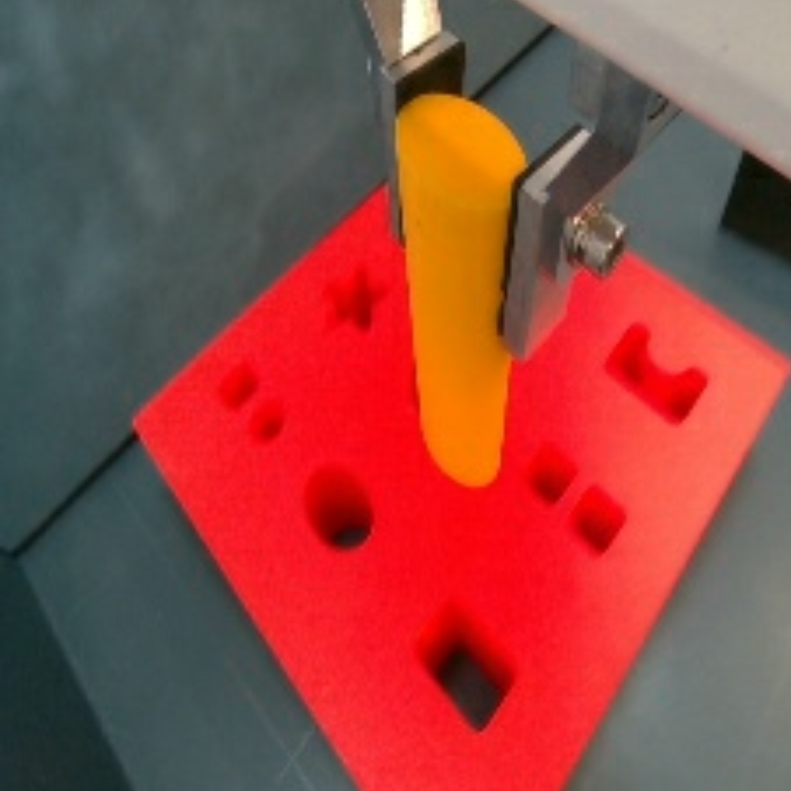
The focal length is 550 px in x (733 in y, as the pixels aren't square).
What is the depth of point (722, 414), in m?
0.25
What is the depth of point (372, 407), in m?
0.27
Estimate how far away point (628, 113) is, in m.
0.10
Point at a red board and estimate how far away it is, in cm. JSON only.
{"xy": [397, 596], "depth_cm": 22.3}
